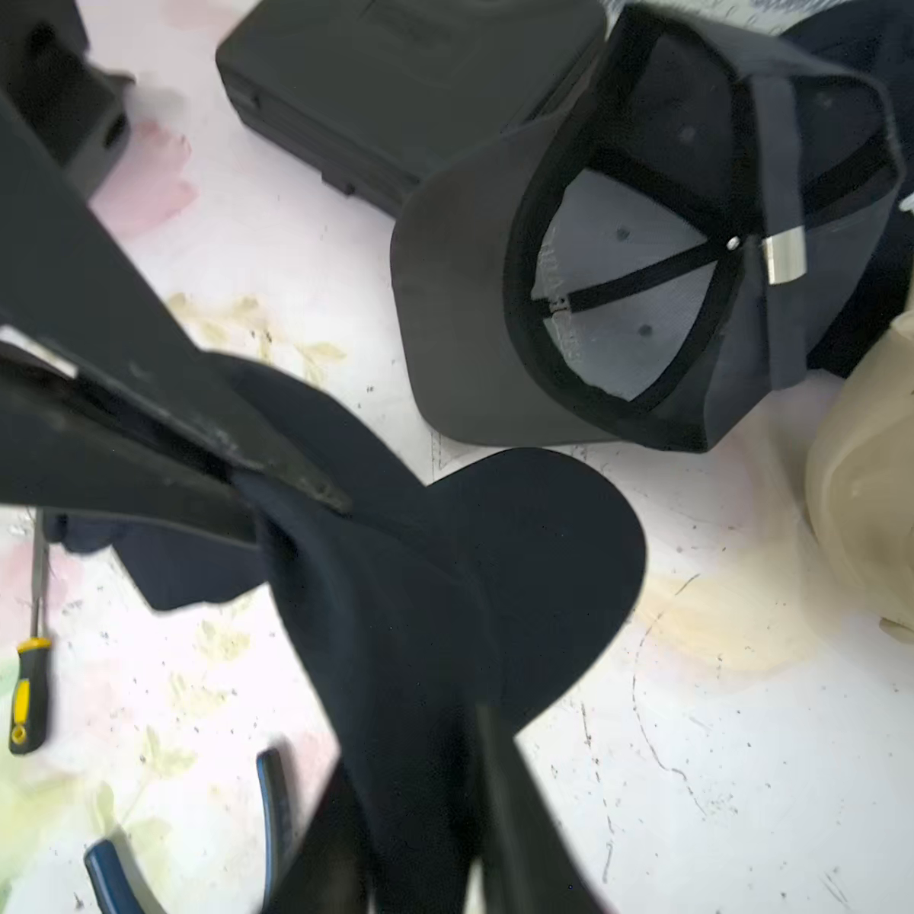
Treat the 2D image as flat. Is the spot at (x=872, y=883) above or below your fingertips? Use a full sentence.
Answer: The spot at (x=872, y=883) appears below the fingertips in the 2D image.
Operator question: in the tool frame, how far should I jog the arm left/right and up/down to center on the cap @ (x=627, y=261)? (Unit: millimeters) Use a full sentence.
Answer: To center the cap @ (x=627, y=261) on the tool axis, the gripper moves 143 mm to the right and 36 mm up.
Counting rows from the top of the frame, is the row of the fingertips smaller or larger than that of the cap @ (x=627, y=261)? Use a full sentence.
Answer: The row number is larger for the fingertips.
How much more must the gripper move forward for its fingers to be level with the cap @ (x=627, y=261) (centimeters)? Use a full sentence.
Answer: The fingertips would draw even with the cap @ (x=627, y=261) after a forward move of 31 cm.
